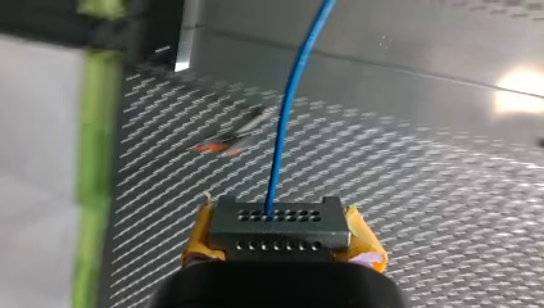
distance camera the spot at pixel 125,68 ~48.2 cm
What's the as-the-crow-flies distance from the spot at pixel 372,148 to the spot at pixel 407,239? ~12.1 cm
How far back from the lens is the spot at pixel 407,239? ~46.8 cm
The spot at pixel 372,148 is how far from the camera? ~44.5 cm
